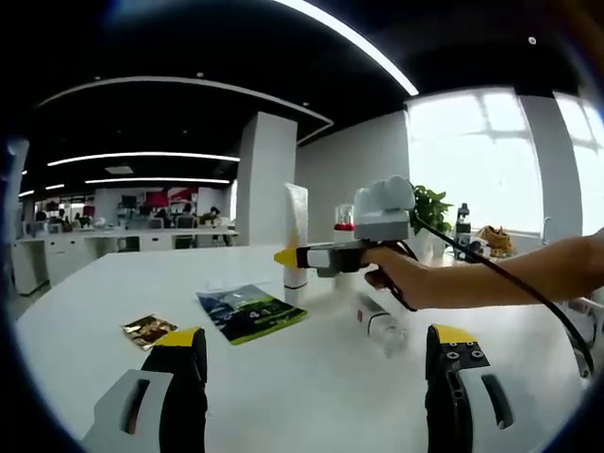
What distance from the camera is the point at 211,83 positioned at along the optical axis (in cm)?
168.9

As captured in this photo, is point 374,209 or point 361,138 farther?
point 361,138

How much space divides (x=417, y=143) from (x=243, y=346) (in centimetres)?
265.9

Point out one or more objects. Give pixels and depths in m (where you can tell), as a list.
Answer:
- clear bottle (380, 321)
- small gold packet (149, 328)
- tall white tube (295, 236): 0.266 m
- dark green sachet (250, 309): 0.272 m
- white table (311, 396): 0.121 m

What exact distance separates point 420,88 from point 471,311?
281.2 centimetres

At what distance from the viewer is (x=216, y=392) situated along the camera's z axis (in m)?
0.110

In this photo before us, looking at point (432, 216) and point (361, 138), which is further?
point (361, 138)

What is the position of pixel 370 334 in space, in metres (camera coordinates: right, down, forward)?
(0.069, 0.114, 0.208)

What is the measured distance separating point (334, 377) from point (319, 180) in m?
3.175

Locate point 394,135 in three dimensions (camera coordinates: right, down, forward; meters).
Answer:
(1.091, -1.349, 2.237)

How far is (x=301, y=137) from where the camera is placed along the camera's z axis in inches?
124.16

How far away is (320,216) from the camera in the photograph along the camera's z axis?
312.1 cm

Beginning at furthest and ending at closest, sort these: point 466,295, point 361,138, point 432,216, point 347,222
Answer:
point 361,138
point 432,216
point 347,222
point 466,295

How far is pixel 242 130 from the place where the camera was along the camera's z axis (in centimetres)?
309.2

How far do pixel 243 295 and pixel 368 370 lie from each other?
24.0 centimetres

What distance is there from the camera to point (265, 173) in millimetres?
2563

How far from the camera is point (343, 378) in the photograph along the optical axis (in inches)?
5.61

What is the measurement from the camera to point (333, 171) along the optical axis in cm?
293.8
